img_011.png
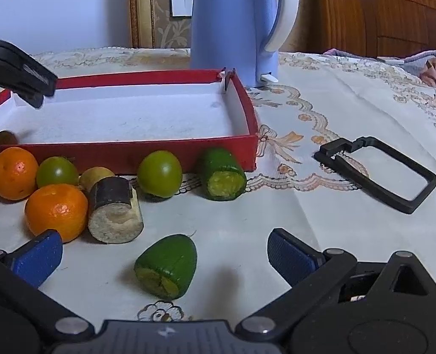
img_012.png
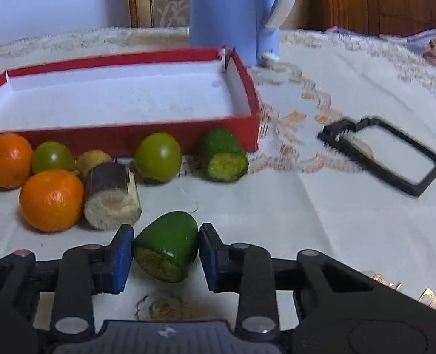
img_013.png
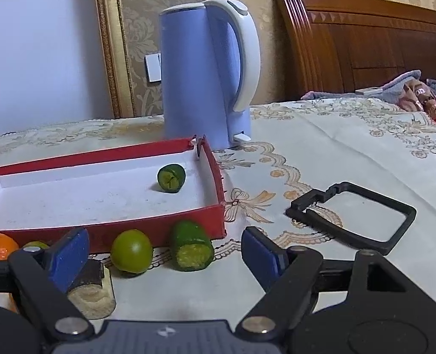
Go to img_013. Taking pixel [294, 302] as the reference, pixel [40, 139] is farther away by 0.57 m.
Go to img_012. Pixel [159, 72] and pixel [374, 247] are 0.33 m apart.
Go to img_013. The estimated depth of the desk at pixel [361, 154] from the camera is 0.44 m.
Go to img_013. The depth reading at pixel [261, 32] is 1.08 m.
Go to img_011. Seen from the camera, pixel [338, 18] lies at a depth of 0.97 m.
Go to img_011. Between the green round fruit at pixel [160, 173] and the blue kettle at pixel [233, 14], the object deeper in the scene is the blue kettle.
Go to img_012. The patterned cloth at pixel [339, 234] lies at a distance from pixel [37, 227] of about 0.20 m.
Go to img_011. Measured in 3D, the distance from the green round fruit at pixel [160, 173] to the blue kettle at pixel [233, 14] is 0.31 m.
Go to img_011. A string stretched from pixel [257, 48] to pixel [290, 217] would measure 0.31 m.
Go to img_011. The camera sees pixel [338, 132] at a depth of 0.35 m.
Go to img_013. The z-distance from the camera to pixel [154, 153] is 0.43 m.
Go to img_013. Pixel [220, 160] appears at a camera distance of 0.46 m.
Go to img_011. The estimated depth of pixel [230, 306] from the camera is 0.17 m.
